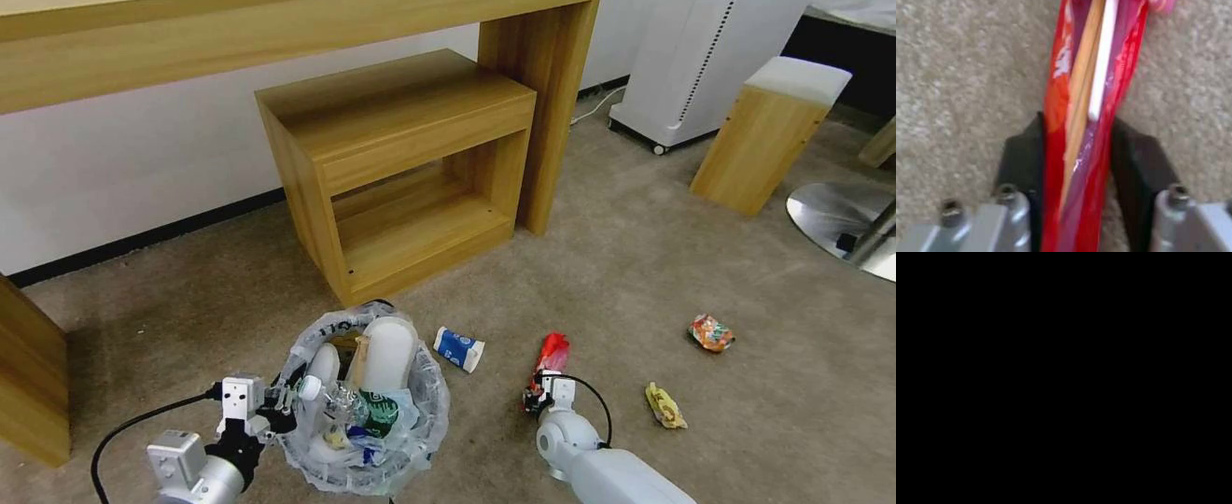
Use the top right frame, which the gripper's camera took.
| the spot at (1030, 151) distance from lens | 10 cm |
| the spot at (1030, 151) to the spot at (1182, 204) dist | 5 cm |
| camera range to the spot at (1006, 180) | 9 cm |
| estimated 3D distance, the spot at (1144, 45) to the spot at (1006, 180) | 9 cm |
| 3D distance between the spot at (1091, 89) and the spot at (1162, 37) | 5 cm |
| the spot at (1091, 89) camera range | 12 cm |
